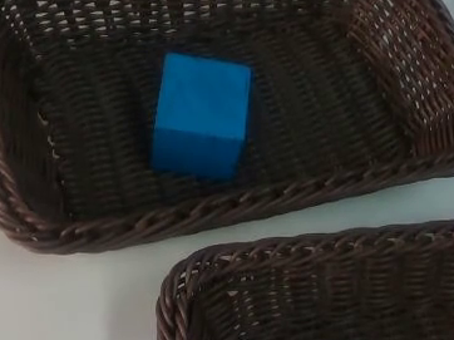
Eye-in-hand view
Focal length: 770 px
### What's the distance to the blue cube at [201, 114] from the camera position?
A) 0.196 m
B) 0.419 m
B

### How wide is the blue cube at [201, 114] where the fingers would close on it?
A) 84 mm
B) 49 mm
B

